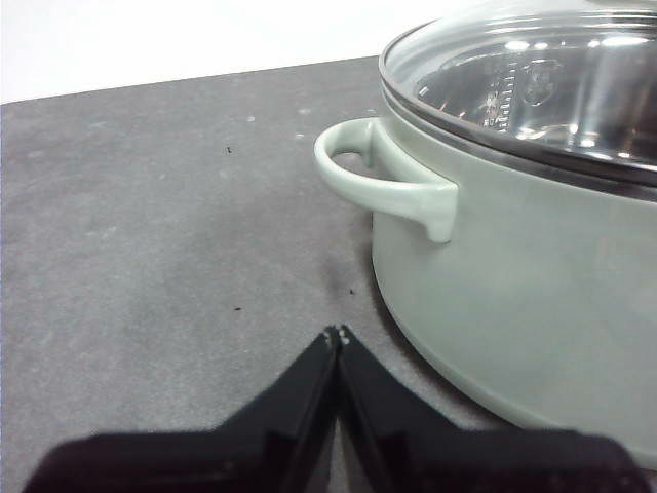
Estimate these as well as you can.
Measure the straight-line distance from the surface at (x=511, y=282) to the surface at (x=416, y=357).
A: 0.06 m
B: 0.19 m
C: 0.11 m
D: 0.32 m
-> C
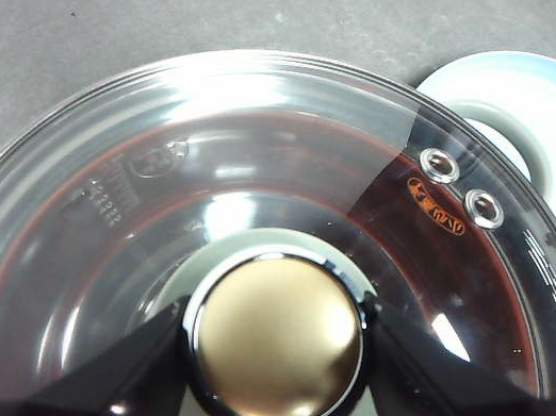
Measure the straight-line distance from the surface at (x=209, y=186) to the surface at (x=423, y=209).
A: 0.16 m
B: 0.04 m
C: 0.08 m
-> C
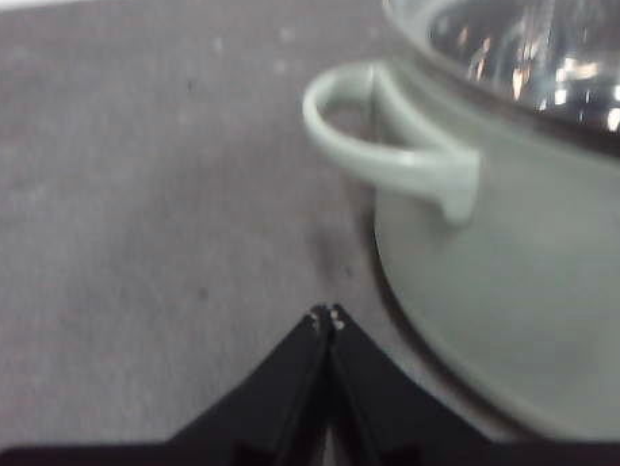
Measure the straight-line distance from the surface at (x=106, y=152) to the surface at (x=209, y=430).
A: 0.18 m
B: 0.37 m
-> B
